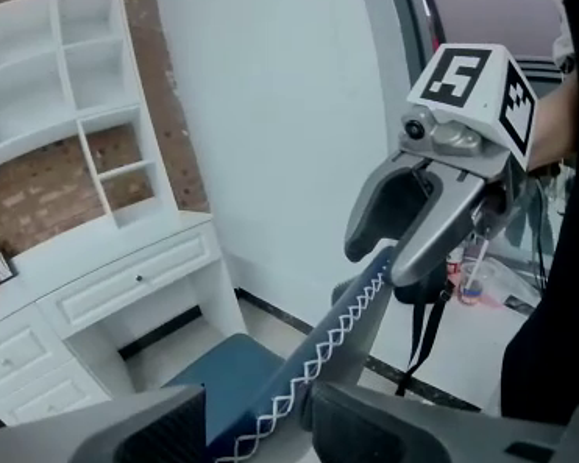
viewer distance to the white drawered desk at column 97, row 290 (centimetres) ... 53.9
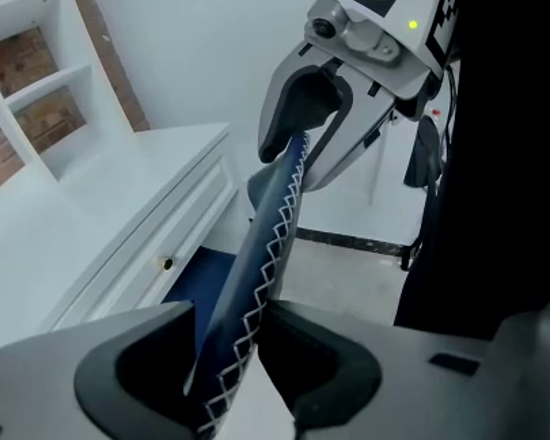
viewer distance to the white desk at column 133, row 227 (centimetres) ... 24.0
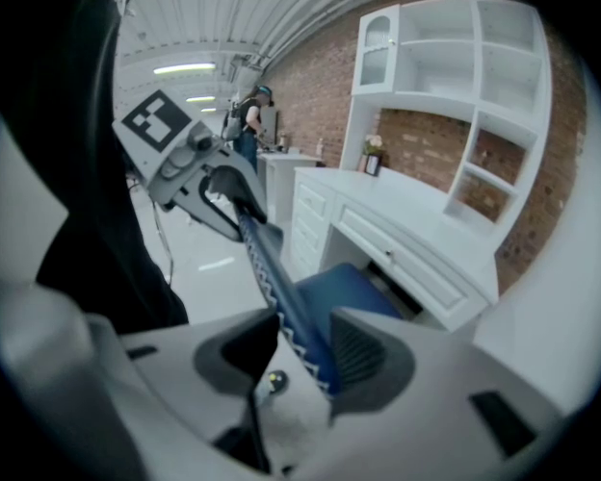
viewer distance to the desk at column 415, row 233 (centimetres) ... 33.0
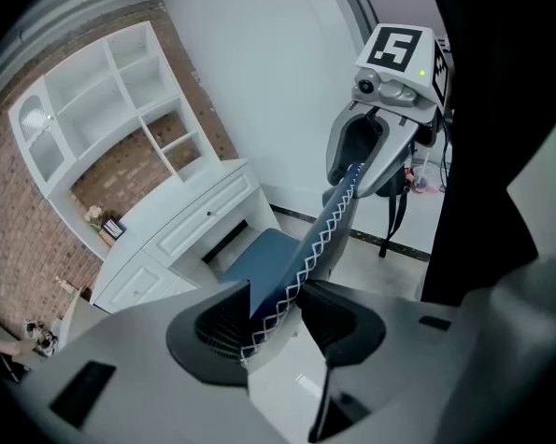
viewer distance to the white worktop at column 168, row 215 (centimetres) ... 50.7
